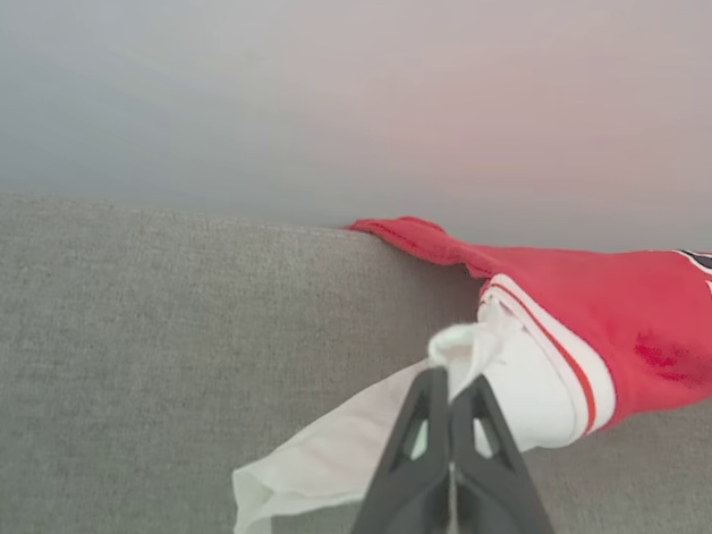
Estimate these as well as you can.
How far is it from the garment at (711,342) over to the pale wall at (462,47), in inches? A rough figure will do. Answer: Approx. 9 in.
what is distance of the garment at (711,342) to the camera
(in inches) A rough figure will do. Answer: Approx. 7 in.
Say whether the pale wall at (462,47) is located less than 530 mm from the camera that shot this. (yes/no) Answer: Yes.
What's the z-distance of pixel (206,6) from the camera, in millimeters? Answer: Approx. 335 mm.
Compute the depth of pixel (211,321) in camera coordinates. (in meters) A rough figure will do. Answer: Approx. 0.23 m.
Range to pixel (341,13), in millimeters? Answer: Approx. 330 mm.
